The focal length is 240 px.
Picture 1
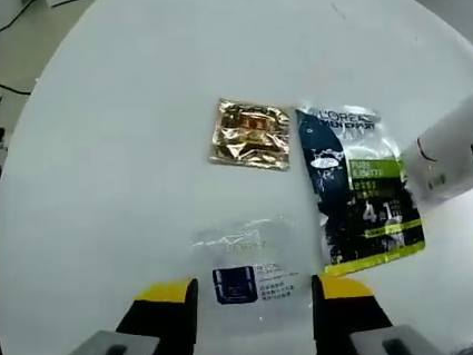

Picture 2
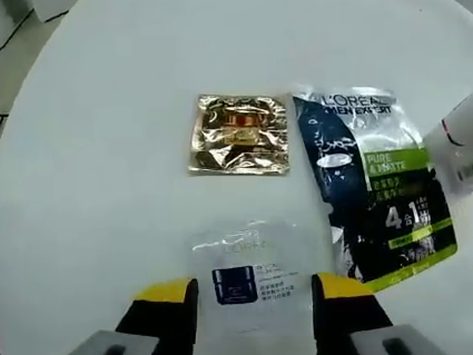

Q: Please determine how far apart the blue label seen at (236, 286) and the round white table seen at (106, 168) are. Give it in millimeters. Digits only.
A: 115
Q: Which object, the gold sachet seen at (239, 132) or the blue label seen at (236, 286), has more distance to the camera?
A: gold sachet
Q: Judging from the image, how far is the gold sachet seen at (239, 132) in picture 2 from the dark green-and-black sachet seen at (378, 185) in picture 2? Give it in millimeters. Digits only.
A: 103
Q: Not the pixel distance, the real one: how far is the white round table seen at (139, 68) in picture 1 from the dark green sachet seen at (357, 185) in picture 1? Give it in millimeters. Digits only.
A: 239
